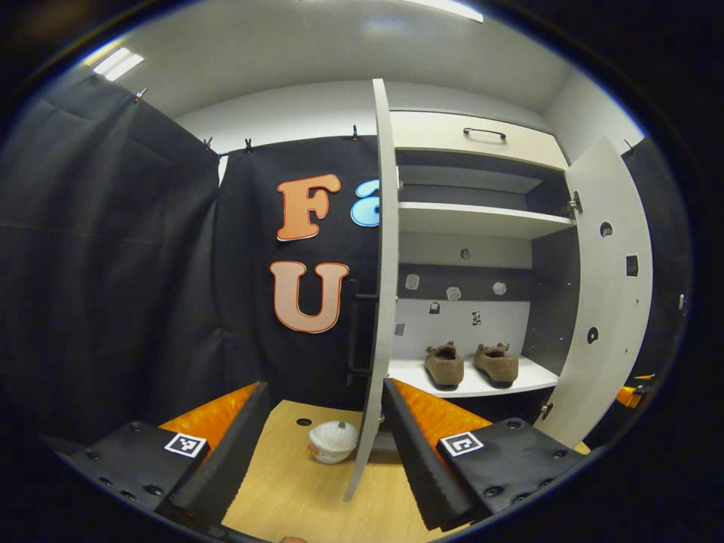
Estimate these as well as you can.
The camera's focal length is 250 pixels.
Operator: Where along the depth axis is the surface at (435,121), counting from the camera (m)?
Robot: It's roughly 0.487 m from the lens.
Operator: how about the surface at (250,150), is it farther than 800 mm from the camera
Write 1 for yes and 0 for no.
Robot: 1
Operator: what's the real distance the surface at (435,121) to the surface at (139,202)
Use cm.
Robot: I'd say 101.8 cm.
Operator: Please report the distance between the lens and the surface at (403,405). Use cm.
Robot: It's roughly 11.0 cm from the lens.
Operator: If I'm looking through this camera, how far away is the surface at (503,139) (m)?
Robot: That's 0.450 m.
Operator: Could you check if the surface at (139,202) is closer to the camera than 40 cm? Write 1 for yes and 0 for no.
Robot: 0
